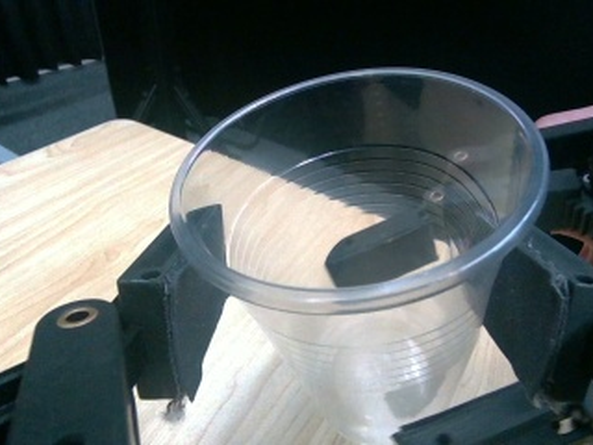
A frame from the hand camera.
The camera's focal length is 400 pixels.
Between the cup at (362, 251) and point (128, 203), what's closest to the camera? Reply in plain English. The closer one is the cup at (362, 251).
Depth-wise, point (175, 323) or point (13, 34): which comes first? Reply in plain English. It's point (175, 323).
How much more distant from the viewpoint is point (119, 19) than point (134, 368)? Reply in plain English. Roughly 117.9 cm farther from the camera.
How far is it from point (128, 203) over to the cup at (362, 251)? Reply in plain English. Roughly 32.0 cm in a straight line.
